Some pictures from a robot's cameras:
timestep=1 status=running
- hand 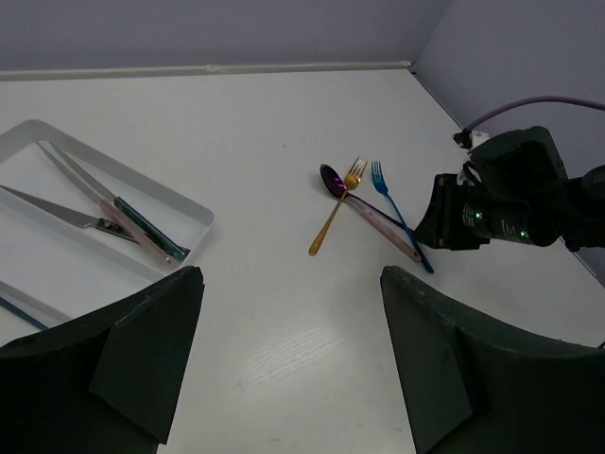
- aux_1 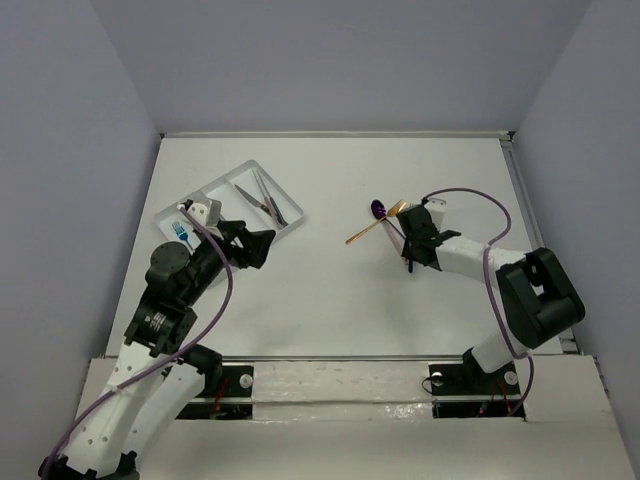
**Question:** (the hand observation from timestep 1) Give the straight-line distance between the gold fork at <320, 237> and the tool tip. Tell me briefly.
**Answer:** About 38.1cm straight-line.

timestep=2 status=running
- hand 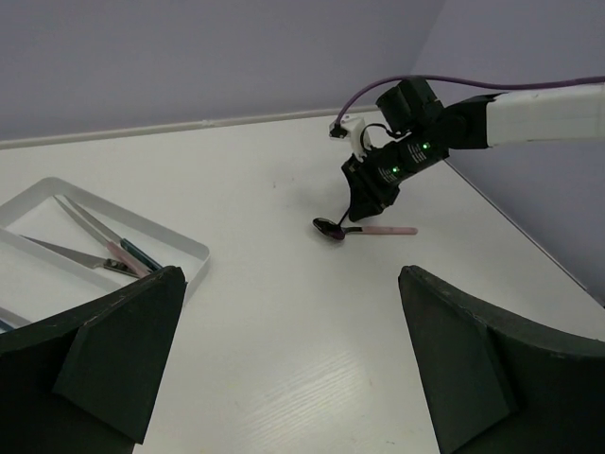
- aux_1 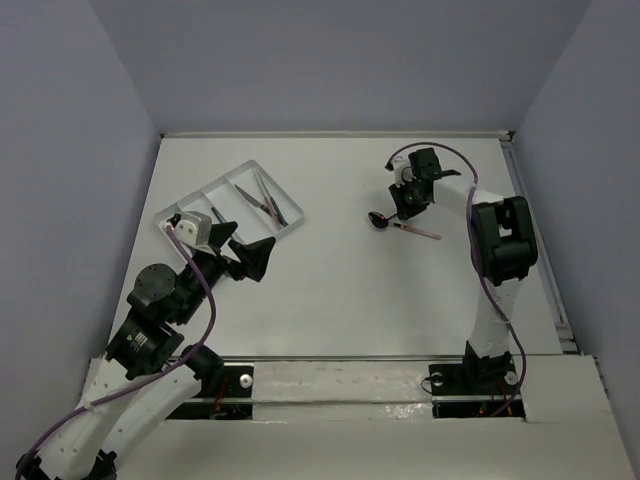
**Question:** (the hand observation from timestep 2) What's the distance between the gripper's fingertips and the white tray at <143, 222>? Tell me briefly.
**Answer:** About 43.2cm.

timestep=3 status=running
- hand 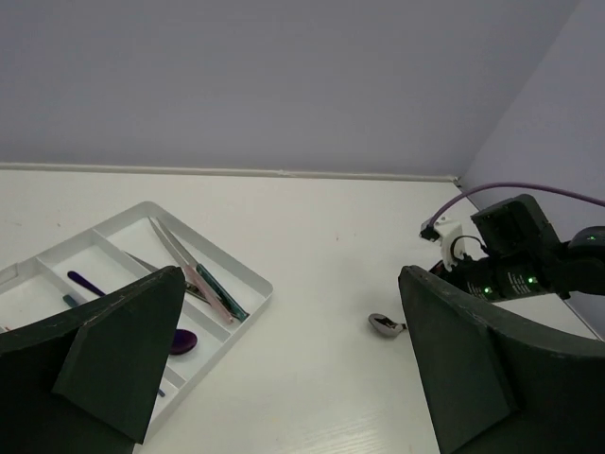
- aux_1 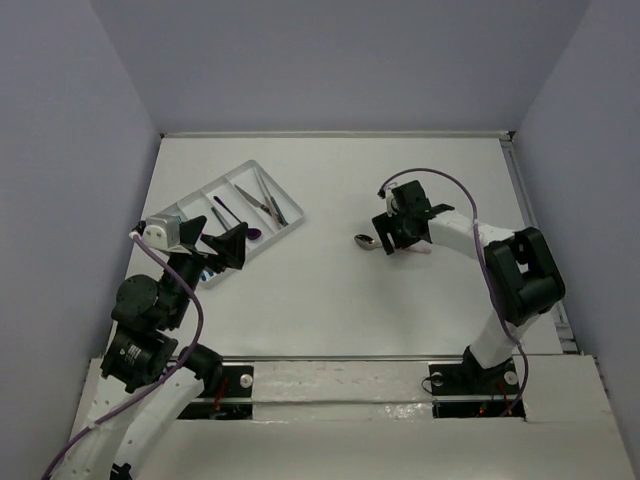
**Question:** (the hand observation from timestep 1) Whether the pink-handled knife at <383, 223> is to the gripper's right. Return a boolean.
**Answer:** True

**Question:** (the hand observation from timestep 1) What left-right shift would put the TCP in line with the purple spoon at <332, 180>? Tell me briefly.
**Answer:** 4.9cm right, roughly.

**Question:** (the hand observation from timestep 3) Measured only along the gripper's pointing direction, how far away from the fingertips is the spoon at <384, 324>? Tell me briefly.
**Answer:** About 16.2cm, forward only.

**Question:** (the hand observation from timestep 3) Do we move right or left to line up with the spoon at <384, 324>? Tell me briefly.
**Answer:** Right for the spoon at <384, 324>.

